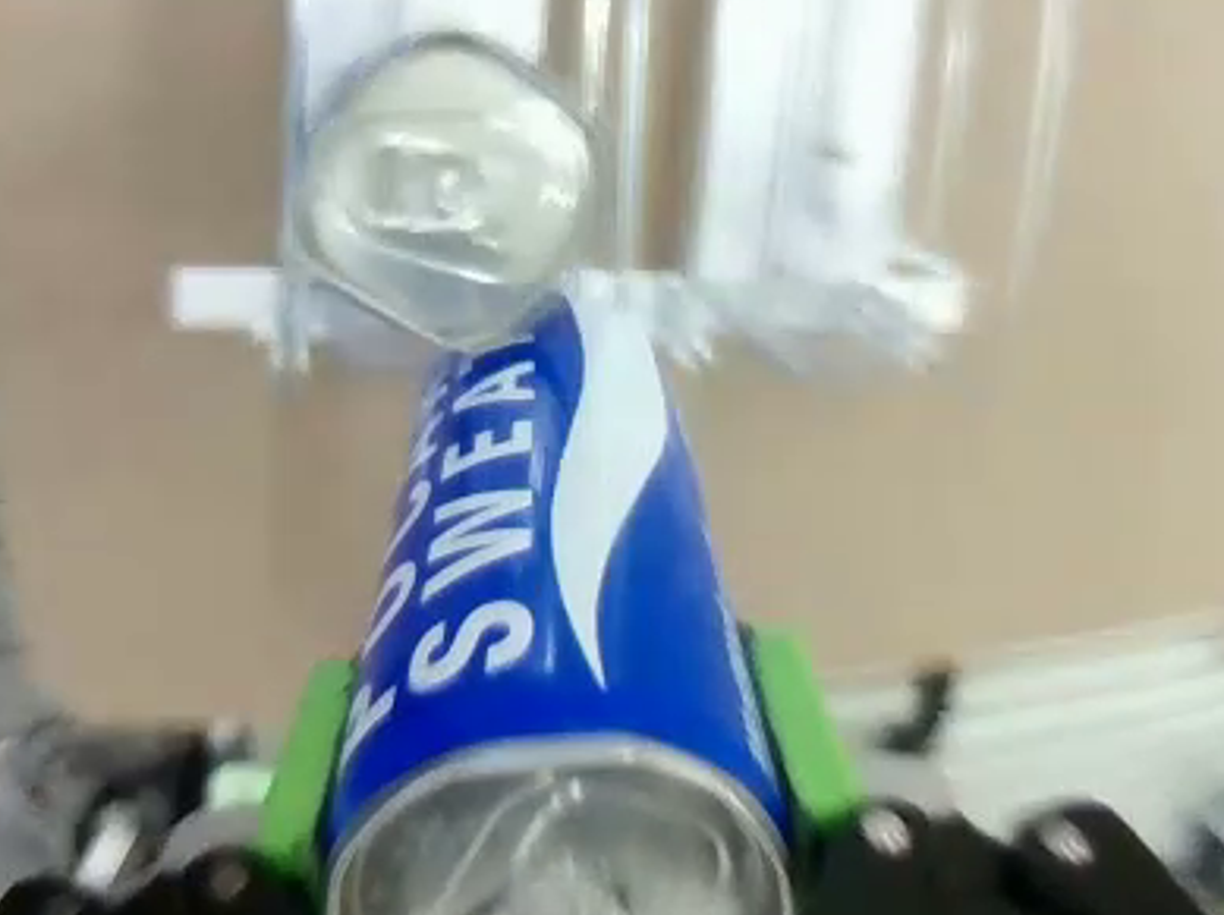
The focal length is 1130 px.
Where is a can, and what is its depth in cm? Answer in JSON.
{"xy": [555, 806], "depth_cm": 10.6}
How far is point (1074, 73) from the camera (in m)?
0.347
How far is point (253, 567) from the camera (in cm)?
36.1
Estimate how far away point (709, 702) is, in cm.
11.4
